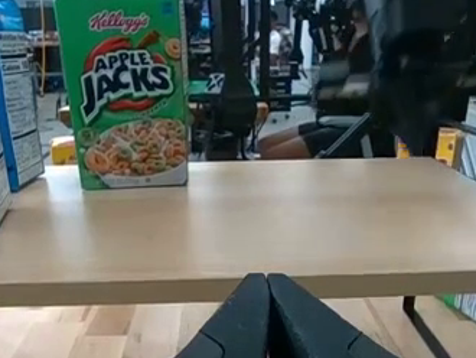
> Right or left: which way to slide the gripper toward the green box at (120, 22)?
Left, that's it.
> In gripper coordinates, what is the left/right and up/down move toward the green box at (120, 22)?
Move the gripper 2.9 inches to the left and 2.7 inches up.
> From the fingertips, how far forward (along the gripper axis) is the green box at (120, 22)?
The green box at (120, 22): 7.8 inches.
